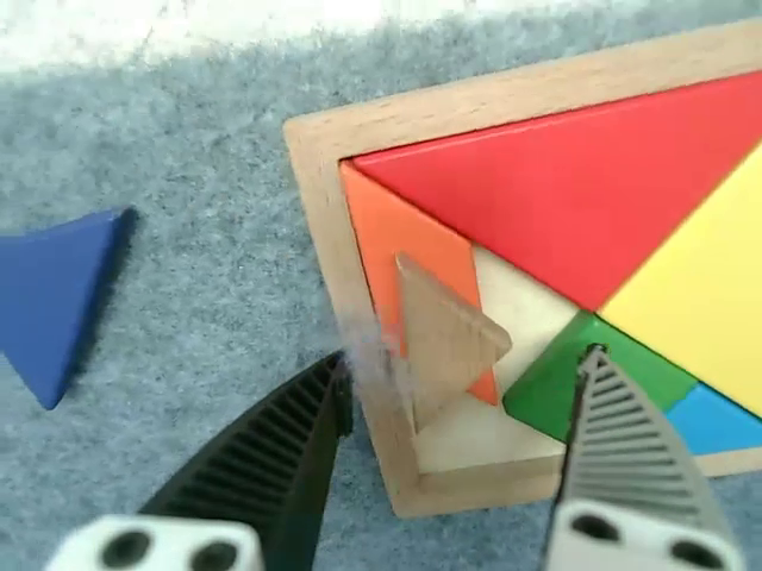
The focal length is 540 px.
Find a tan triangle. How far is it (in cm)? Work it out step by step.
Location: (454, 342)
Endpoints: (406, 343), (506, 332)
Size in the image = √((506 - 406)² + (343 - 332)²) = 101 px
True size ≈ 2.4 cm
Depth = focal length × true size / size in the image = 540 × 2.4 / 101 = 12.8 cm
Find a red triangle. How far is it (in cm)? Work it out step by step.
Location: (573, 195)
Endpoints: (557, 115), (598, 308)
Size in the image = √((598 - 557)² + (308 - 115)²) = 197 px
True size ≈ 4.7 cm
Depth = focal length × true size / size in the image = 540 × 4.7 / 197 = 12.9 cm
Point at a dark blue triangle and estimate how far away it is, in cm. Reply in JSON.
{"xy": [54, 268], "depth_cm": 13.0}
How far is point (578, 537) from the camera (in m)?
0.075
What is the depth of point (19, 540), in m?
0.186
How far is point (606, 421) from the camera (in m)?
0.101
